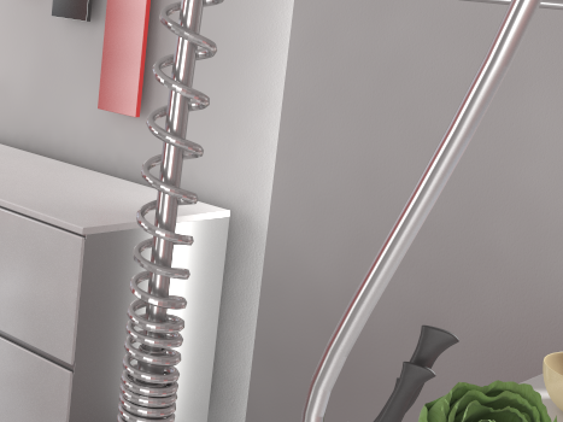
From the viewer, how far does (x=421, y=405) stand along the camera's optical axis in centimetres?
283

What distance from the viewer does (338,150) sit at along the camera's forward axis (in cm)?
293

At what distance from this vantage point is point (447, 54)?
269cm

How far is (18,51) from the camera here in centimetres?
411

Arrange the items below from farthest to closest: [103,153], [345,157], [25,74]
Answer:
[25,74] > [103,153] > [345,157]

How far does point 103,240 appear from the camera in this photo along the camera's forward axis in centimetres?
298

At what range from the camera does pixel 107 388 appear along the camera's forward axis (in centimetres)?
312

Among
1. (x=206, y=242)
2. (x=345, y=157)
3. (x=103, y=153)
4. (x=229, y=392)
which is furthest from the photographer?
(x=103, y=153)

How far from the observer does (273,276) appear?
3109 mm

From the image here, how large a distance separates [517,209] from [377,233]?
16.0 inches

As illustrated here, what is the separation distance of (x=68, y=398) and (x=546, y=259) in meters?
1.36

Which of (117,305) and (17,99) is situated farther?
(17,99)

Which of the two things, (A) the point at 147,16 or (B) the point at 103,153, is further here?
(B) the point at 103,153

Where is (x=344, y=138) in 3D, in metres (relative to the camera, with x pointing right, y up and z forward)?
(0.17, 0.20, 2.91)

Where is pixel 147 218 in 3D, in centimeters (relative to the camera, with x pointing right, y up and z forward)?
(-39, -2, 311)

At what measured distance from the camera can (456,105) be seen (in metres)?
2.69

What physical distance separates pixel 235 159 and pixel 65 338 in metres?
0.83

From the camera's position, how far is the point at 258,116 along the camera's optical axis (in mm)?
3367

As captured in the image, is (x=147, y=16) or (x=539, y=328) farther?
(x=147, y=16)

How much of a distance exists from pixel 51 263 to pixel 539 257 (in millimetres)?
1326

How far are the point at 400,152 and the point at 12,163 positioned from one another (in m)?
1.56

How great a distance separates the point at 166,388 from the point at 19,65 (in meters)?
3.69

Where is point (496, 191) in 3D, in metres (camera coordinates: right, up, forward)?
(0.52, 0.05, 2.64)
